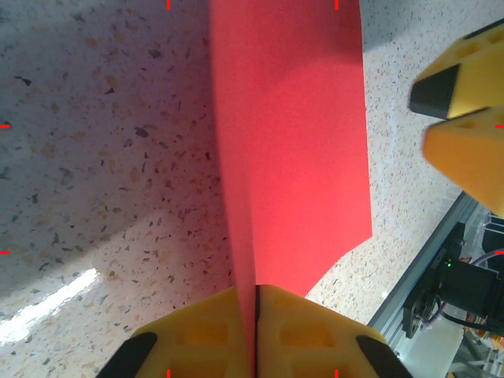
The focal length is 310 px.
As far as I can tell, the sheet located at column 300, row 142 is 0.164 m from the camera.
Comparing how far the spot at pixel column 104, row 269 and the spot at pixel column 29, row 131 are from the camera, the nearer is the spot at pixel column 29, row 131.
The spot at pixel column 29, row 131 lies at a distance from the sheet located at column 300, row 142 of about 0.119 m.
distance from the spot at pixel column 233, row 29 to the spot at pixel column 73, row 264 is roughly 0.103 m
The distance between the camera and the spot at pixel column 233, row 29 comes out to 0.120 m.
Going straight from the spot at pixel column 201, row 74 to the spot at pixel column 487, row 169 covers 0.109 m.
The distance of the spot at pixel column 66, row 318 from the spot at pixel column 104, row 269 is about 0.019 m.
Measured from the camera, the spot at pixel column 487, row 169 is 0.107 m away.
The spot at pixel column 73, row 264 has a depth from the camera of 0.099 m.
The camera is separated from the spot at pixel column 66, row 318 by 0.101 m.
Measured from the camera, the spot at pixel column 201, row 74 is 0.115 m away.
